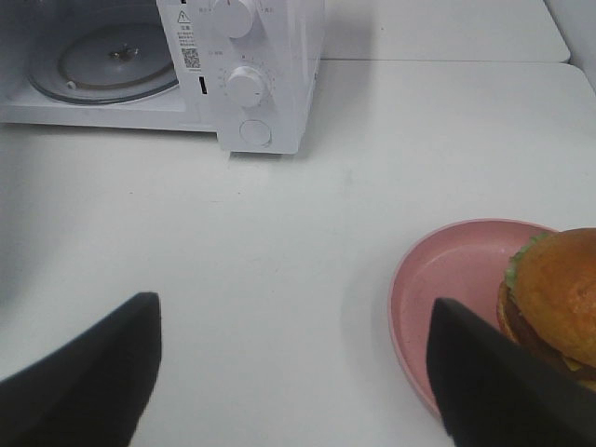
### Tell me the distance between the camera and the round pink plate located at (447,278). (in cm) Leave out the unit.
41.1

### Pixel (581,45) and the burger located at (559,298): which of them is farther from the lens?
pixel (581,45)

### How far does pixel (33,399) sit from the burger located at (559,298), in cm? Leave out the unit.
30.6

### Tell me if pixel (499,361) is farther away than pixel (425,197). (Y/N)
N

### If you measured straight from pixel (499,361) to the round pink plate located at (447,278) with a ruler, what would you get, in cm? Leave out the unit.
33.7

